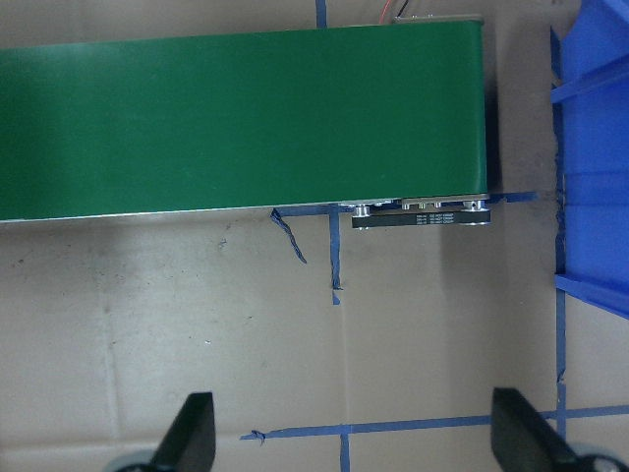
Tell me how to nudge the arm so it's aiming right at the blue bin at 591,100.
right 0.23 metres, up 0.15 metres
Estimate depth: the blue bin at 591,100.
0.41 metres
